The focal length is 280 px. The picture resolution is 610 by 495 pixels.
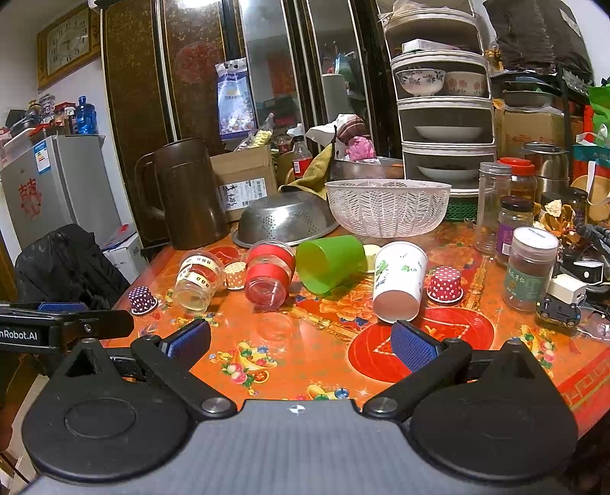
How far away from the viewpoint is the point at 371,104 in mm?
1128

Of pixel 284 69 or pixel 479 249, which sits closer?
pixel 479 249

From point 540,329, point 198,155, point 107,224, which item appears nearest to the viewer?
point 540,329

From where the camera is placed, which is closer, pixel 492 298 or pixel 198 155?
pixel 492 298

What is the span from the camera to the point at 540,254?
0.226 meters

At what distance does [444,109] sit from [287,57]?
2.819 ft

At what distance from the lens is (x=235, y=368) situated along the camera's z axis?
0.276m

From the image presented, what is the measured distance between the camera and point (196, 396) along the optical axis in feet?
0.191

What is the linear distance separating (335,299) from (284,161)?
54.9 centimetres

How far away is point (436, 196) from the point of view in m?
0.405

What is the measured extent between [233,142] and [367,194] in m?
0.843

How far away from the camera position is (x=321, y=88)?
1.088 metres

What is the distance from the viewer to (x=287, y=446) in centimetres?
4.5

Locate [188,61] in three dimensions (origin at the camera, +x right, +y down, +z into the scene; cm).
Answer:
(-49.1, -83.5, 95.1)

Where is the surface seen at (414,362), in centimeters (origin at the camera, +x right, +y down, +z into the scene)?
(4.6, 4.4, 10.2)

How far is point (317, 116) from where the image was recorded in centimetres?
114.9

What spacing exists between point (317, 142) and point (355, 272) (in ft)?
1.715

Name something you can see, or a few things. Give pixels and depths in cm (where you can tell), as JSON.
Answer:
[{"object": "red-banded clear cup", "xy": [269, 276]}, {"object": "white paper cup", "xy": [398, 282], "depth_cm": 27.7}, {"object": "printed band", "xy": [198, 278]}, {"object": "green cup", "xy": [328, 263], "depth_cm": 35.1}]
